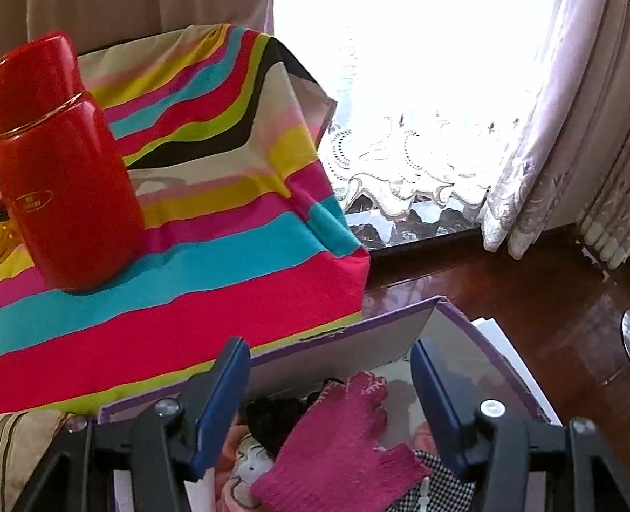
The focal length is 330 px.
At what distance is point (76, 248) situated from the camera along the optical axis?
240 millimetres

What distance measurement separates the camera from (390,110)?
2.705 ft

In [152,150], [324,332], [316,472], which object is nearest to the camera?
[316,472]

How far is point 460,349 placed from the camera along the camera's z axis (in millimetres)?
275

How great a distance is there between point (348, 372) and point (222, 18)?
644mm

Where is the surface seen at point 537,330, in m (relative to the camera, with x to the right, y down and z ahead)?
(0.785, 0.264, 0.970)

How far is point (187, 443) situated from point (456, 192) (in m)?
1.256

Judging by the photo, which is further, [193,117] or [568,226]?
[568,226]

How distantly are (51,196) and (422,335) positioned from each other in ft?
1.183

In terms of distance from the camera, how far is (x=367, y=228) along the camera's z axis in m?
1.167

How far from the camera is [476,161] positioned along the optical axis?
1063 millimetres

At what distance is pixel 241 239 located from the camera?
33.0 centimetres

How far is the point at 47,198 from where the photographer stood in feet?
0.653

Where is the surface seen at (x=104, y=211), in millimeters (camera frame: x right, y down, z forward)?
(-186, -40, 251)

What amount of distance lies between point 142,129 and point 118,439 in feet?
1.853

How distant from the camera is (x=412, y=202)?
1175 millimetres

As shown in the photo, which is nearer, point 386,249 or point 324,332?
point 324,332

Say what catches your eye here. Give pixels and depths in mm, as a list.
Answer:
- black-and-white checked cloth [412, 507]: 198 mm
- glossy red vacuum flask [62, 162]: 198 mm
- magenta knitted mitten [337, 480]: 195 mm
- brightly striped cloth [218, 265]: 305 mm
- open purple cardboard box [461, 335]: 271 mm
